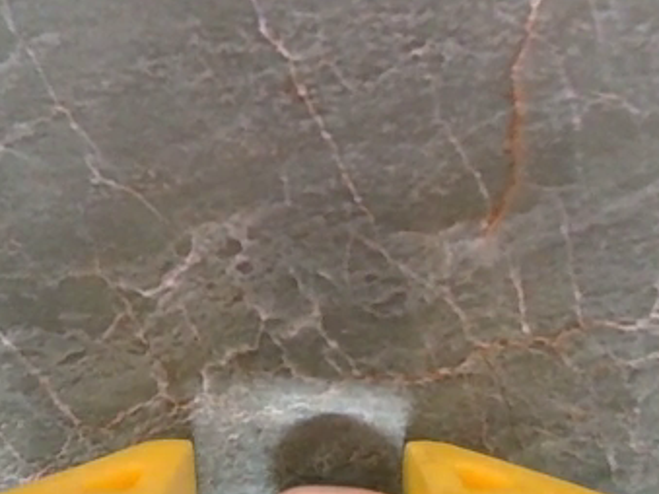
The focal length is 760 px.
Now determine: the spot at pixel (580, 92) or the spot at pixel (282, 463), which is farther from the camera? Answer: The spot at pixel (282, 463).
What is the depth value of the spot at pixel (183, 343)? Roughly is fine. Write numbers in words. Answer: Nine centimetres.
is the spot at pixel (621, 154) closer than 10 centimetres to the camera
Return a boolean. Answer: True
Measure the straight-line distance from the spot at pixel (98, 337) to the spot at pixel (599, 156). Roughly is fine. Write numbers in words. Answer: Six centimetres.
Between the spot at pixel (580, 92) and the spot at pixel (183, 343), what's the distance? Roughly is fine. Write numbers in words. Answer: Five centimetres.
I want to know how far the spot at pixel (599, 156) is from the camera. Roughly is fine. Write numbers in words. Answer: Eight centimetres.
